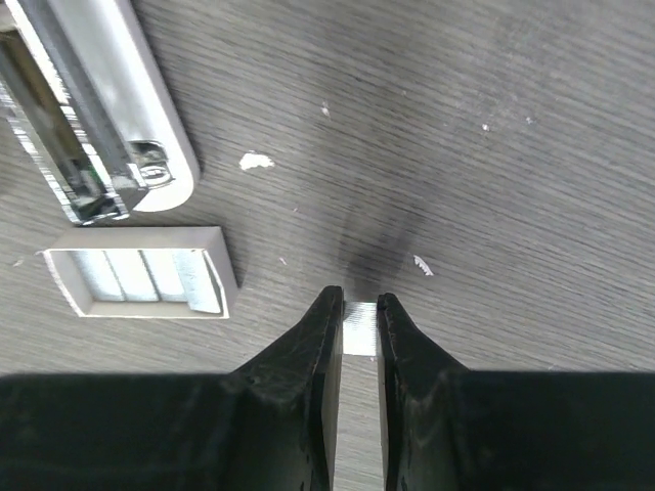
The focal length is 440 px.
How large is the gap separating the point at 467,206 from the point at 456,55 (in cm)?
4.5

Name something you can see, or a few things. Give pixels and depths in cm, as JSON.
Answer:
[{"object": "tray", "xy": [142, 277], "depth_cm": 15.9}, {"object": "staples", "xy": [360, 331], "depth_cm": 15.9}]

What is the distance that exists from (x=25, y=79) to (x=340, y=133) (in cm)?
7.5

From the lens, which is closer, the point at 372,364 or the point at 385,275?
the point at 385,275

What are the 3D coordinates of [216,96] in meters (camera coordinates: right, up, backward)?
(-0.031, 0.042, -0.127)

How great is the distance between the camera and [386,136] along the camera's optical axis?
126mm

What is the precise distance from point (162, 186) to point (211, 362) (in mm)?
90

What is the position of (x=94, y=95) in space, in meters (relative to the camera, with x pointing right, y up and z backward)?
(-0.055, 0.036, -0.110)

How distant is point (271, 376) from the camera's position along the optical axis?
7.6 cm

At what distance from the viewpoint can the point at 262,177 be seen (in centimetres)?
13.9

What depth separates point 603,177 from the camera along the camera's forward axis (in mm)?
122

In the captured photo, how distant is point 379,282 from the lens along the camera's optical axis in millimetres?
156

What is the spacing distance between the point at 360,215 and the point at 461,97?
0.05 metres

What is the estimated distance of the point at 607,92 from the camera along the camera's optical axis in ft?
0.36

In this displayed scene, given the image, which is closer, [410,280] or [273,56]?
[273,56]

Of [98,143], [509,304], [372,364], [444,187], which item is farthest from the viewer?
[372,364]

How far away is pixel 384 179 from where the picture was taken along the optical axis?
134 mm

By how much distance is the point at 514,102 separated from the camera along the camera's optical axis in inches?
4.52
